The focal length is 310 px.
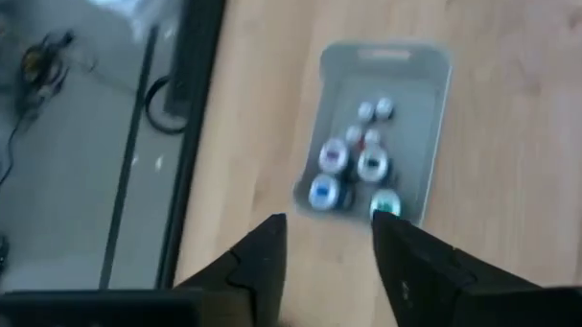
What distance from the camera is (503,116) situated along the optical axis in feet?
1.118

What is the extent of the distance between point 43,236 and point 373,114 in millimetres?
2140

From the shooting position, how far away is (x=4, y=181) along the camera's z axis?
2.014 m

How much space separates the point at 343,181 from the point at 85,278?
179.9 centimetres

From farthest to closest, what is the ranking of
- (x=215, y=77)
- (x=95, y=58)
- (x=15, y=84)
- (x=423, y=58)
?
(x=15, y=84) → (x=95, y=58) → (x=215, y=77) → (x=423, y=58)

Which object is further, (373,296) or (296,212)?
(296,212)

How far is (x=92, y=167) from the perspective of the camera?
5.650ft

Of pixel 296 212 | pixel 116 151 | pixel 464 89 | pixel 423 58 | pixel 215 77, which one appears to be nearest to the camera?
pixel 423 58

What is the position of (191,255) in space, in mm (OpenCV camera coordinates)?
(-152, 141, 476)

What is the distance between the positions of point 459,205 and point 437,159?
0.189ft

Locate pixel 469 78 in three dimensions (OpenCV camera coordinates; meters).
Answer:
(0.211, -0.101, 0.360)

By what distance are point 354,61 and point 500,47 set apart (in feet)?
0.556

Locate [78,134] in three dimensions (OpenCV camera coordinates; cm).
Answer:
(-122.0, -16.5, 180.0)

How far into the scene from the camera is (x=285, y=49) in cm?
45.9

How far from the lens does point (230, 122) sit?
1.573 ft

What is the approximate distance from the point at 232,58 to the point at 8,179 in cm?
229.5

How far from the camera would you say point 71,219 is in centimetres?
173.7

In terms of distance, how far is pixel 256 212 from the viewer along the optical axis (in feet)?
1.454

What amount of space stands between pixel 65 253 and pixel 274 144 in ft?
6.032

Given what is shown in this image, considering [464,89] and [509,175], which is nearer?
[509,175]

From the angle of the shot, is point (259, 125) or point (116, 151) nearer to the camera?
point (259, 125)

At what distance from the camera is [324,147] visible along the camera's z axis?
38.4 centimetres

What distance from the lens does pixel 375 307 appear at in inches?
14.44
